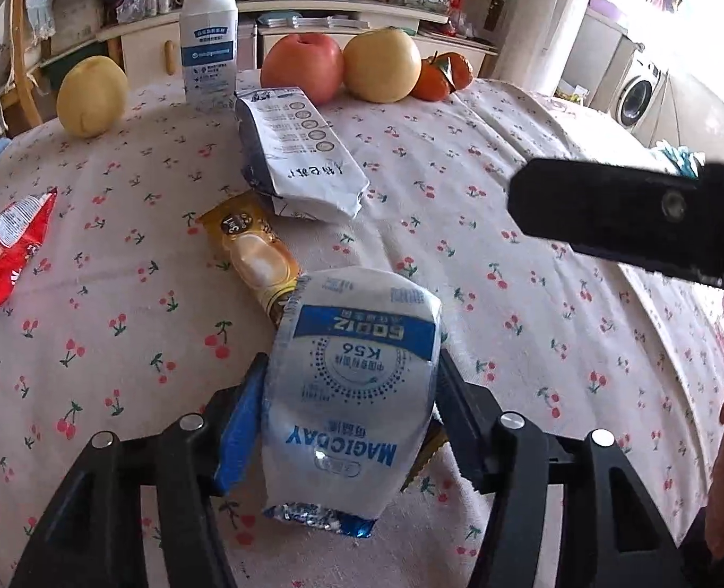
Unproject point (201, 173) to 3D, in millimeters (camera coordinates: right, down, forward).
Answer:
(-108, -81, 190)

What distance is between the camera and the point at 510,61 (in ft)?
4.026

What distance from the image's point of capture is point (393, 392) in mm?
99

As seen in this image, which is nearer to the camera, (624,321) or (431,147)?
(624,321)

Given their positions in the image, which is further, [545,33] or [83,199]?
[545,33]

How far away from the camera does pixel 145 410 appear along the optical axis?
0.108m

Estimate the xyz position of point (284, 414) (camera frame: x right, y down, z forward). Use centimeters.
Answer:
(-2.4, 3.8, 9.7)

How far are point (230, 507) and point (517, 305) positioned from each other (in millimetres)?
172

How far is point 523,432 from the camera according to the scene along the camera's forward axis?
0.231 feet

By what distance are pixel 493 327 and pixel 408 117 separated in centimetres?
22.0

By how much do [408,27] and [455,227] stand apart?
4.722 ft

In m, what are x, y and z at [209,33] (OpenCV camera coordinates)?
(-0.119, -0.203, 0.173)

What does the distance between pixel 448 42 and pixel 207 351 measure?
1638 millimetres

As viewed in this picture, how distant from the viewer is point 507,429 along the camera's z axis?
0.072 meters

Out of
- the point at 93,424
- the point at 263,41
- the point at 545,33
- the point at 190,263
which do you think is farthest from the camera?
the point at 545,33

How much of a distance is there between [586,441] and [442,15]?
1.627 metres

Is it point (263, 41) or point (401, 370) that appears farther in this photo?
point (263, 41)

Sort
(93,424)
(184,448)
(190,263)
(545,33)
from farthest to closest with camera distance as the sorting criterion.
1. (545,33)
2. (190,263)
3. (93,424)
4. (184,448)

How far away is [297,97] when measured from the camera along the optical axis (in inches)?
8.36

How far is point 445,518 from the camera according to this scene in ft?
0.345

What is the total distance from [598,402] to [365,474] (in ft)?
0.471

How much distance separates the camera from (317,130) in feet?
0.632

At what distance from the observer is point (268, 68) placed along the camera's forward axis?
0.722 ft
